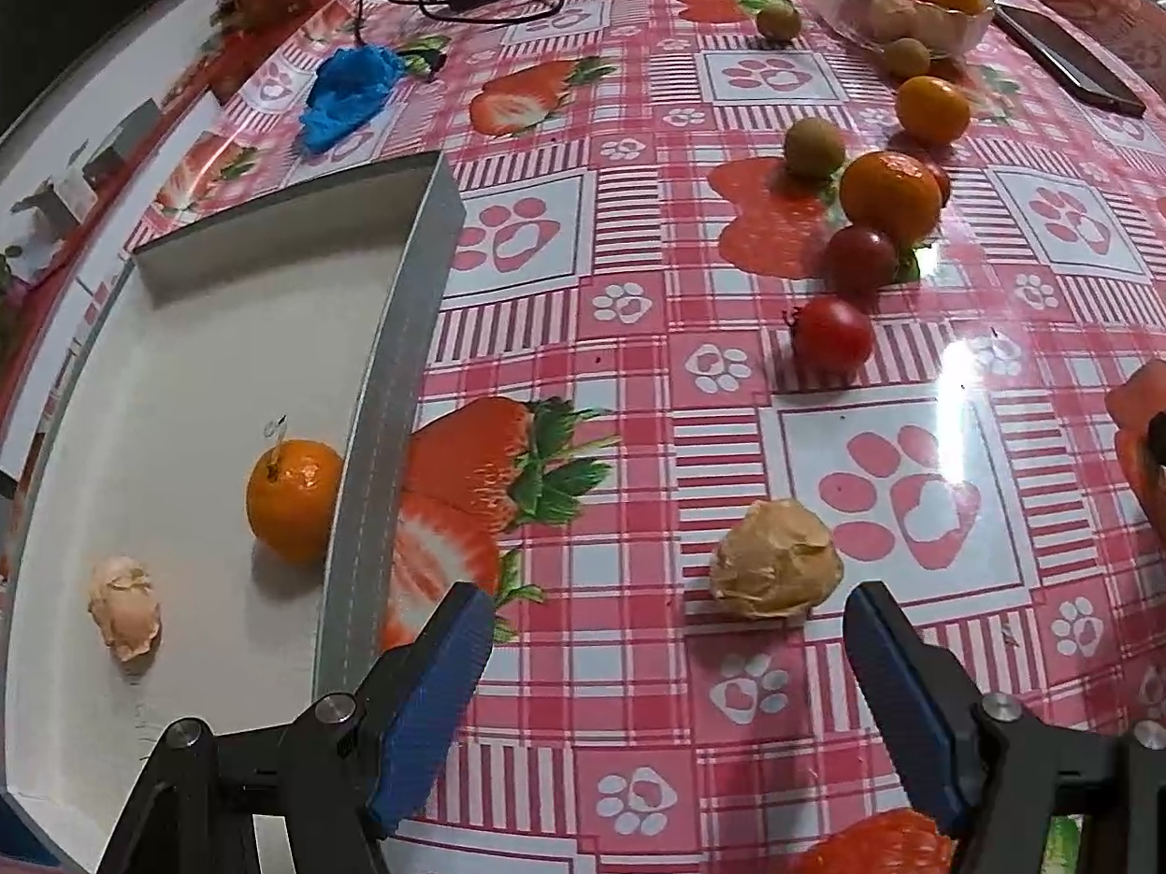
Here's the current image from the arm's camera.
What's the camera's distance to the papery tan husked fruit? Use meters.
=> 0.123 m
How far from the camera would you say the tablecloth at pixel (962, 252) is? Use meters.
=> 0.193 m
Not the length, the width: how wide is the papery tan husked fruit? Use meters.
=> 0.027 m
